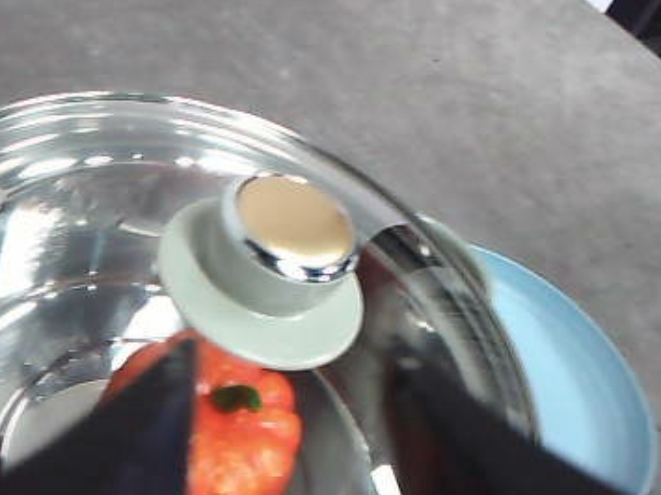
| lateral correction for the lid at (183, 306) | left |
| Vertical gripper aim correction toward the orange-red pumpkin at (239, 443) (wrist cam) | down |
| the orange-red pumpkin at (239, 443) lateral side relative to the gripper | left |
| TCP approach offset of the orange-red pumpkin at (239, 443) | 13.4 centimetres |
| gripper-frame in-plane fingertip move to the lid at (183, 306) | 3.2 centimetres to the left, then 4.8 centimetres down |
